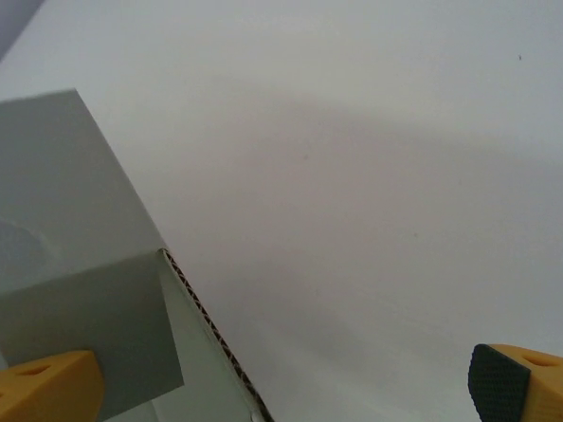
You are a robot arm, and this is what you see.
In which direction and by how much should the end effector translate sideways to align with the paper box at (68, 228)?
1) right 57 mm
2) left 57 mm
2
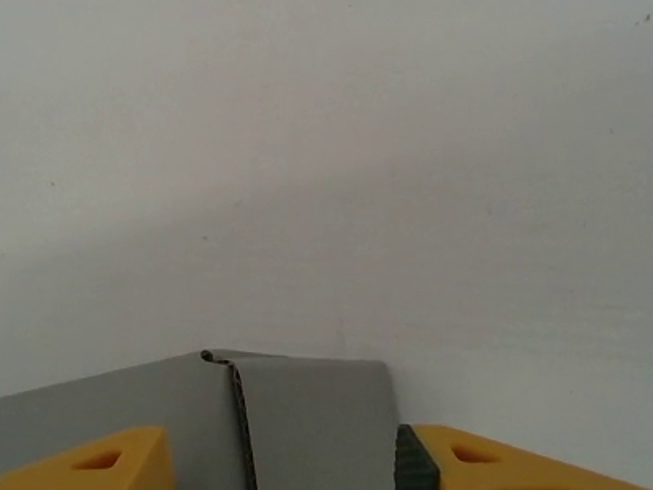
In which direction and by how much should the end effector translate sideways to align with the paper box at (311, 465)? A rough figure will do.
right 3 mm
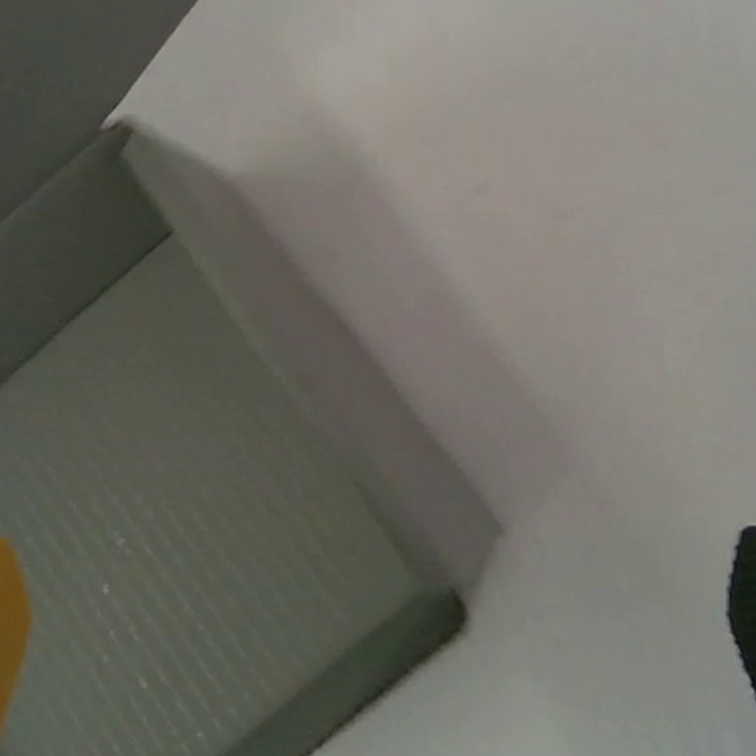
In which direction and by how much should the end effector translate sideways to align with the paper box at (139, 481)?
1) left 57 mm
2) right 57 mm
1
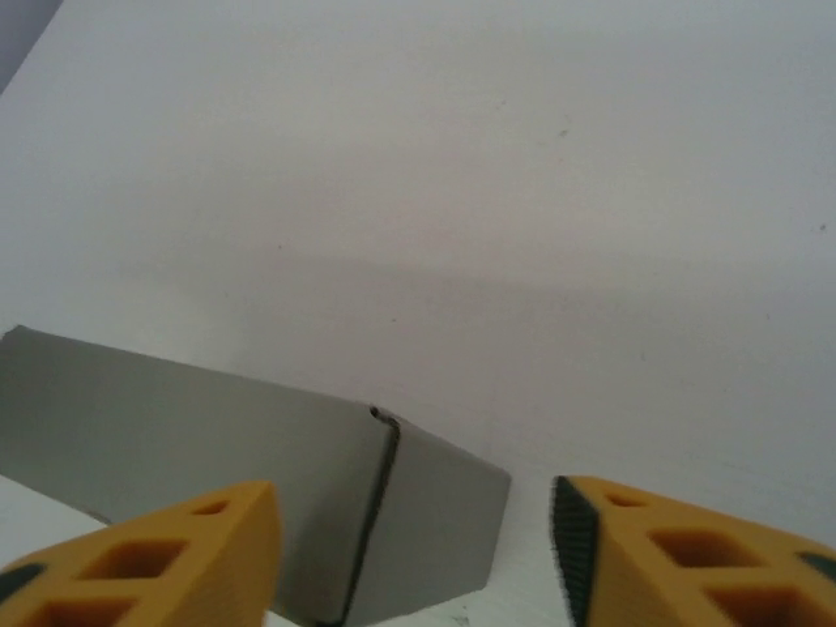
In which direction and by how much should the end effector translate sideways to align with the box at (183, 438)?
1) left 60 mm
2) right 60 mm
1
